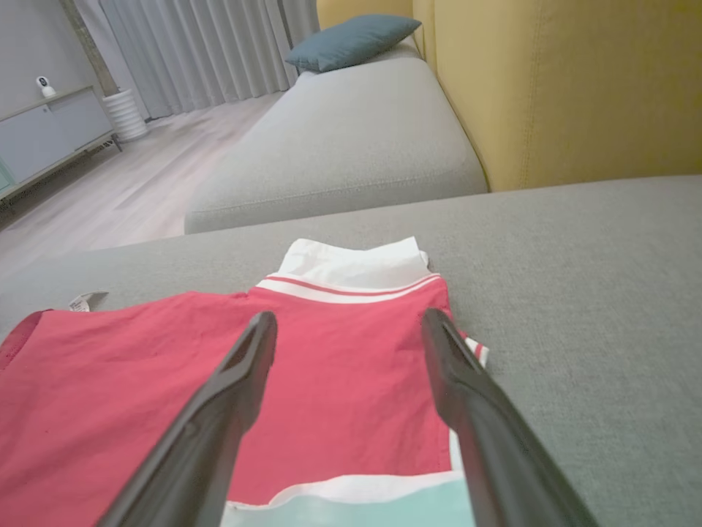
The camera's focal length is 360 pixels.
distance from camera to the blue pillow at pixel (351,41) in centimeters? A rough figure will do.
=> About 153 centimetres
How far apart are point (66,412) and the yellow backrest at pixel (605,81) in real space, point to point in centimeters? A rough figure will do.
=> About 63 centimetres
How far is the yellow backrest at pixel (605,81) from where the picture was taken in centimeters? A rough figure will do.
=> About 43 centimetres
Say the depth of the collar at pixel (351,266). Answer in centimeters. A rough figure will do.
=> About 30 centimetres
Distance from camera to point (321,35) minus distance to point (66,412): what is it in centimeters? A rough figure will do.
=> About 143 centimetres
From the camera, how far is point (608,389) in centimeters? A rough figure will do.
=> About 20 centimetres
